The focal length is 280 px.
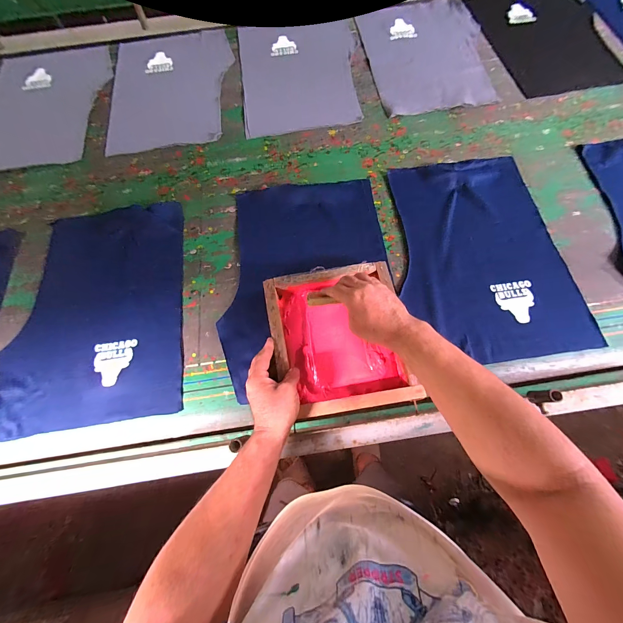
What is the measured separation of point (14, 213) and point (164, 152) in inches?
14.67

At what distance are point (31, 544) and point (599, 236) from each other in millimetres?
2263

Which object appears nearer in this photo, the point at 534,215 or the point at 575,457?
the point at 575,457

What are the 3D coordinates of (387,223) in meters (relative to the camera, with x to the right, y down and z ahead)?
(0.174, -0.202, 0.644)

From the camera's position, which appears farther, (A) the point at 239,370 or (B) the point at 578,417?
(B) the point at 578,417

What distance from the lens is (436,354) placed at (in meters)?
0.374

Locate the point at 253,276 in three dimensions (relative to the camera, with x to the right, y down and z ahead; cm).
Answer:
(-12.2, -7.4, 59.3)

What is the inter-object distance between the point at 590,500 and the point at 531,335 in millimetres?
364

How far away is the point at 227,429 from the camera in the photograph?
52.8cm

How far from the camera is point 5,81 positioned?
84.0 cm

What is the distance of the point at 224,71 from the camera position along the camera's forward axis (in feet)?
2.690

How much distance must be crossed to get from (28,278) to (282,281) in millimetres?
577

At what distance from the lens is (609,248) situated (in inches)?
23.44

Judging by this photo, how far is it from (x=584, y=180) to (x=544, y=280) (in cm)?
31.1

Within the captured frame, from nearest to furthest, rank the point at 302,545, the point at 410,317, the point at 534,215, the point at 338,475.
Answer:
the point at 302,545 → the point at 410,317 → the point at 534,215 → the point at 338,475

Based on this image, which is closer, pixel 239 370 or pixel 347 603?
pixel 347 603

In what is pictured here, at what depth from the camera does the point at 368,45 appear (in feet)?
2.769

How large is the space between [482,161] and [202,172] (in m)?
0.686

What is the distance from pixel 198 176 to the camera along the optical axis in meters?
0.701

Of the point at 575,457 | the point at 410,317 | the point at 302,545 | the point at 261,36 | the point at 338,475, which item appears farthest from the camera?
the point at 338,475

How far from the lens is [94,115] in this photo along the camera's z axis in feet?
2.516

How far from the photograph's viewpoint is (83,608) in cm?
88.8

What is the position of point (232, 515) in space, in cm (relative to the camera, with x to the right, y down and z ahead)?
(-9.8, 25.3, 35.0)
